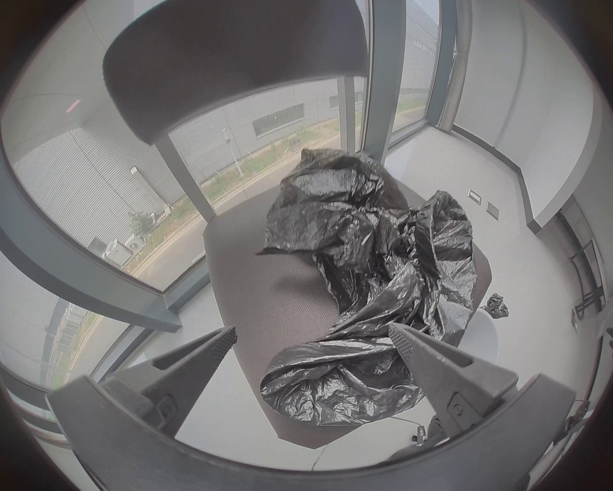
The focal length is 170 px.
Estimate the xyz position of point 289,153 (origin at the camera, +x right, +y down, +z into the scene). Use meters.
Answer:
(-0.073, -0.408, 0.669)

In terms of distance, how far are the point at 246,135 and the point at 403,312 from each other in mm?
683

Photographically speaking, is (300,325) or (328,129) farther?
(328,129)

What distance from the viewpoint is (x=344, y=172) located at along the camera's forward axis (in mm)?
153

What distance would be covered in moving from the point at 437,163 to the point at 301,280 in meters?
1.555

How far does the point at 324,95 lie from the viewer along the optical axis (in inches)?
22.35

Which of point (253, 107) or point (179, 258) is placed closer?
point (253, 107)

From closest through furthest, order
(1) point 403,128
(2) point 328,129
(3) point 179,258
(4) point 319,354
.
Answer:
(4) point 319,354 < (3) point 179,258 < (2) point 328,129 < (1) point 403,128

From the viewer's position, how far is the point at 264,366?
154 millimetres

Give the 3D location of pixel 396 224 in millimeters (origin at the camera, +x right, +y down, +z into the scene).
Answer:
(86, -21, 145)

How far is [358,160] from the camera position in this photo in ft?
0.506

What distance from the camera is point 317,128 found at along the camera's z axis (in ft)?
2.219

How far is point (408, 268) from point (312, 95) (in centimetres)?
76.3

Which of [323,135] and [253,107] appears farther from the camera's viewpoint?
[323,135]

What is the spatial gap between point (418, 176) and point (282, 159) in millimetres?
938

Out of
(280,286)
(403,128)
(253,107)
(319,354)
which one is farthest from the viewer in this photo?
(403,128)

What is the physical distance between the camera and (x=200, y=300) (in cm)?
63.7

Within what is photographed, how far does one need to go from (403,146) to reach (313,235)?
159.1 centimetres

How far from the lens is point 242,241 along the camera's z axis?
244 millimetres

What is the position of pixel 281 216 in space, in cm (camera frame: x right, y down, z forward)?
(-2.2, -2.6, 14.4)

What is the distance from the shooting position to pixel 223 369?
1.626 feet

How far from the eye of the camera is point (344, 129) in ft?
1.029

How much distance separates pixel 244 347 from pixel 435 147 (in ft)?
6.537
